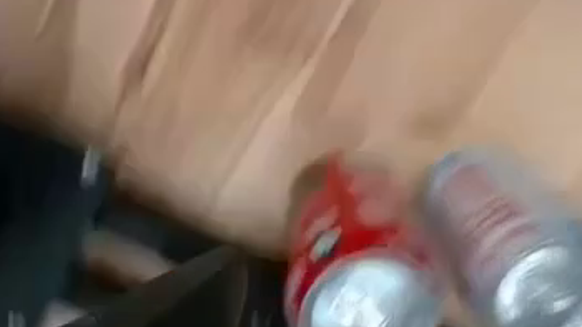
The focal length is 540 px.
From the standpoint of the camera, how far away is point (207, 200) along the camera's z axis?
0.321 meters

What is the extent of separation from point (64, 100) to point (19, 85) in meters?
0.022

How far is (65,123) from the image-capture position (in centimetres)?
30.8

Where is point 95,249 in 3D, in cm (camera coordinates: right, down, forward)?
(-10.9, 5.0, 32.8)

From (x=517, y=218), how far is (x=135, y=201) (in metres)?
0.208

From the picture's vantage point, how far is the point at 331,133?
0.309 m

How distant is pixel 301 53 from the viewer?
11.62 inches

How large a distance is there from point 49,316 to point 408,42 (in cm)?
24.9

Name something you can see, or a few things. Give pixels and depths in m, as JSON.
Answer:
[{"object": "red can", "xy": [356, 276], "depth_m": 0.202}]

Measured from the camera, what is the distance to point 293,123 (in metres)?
0.307

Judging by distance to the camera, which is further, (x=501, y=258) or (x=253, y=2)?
(x=253, y=2)

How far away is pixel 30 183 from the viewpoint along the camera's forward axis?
0.292 meters

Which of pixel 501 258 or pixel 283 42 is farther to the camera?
pixel 283 42

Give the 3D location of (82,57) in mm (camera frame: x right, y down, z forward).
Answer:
(-104, -54, 297)

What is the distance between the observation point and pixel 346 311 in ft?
0.680

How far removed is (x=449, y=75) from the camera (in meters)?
0.298

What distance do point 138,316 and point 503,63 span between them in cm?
27.2

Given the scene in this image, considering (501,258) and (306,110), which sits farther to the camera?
(306,110)
